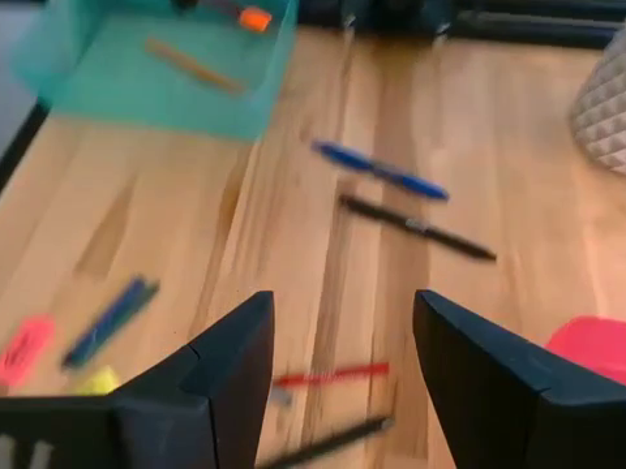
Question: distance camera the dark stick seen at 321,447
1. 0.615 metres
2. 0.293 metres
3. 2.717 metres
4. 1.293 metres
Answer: 2

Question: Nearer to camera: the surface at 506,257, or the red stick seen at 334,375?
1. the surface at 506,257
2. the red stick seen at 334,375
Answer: 2

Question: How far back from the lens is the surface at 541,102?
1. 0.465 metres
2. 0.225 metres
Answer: 1

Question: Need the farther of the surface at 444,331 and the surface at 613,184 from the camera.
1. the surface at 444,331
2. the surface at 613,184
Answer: 2

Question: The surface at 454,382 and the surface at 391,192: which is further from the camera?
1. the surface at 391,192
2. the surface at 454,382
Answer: 1

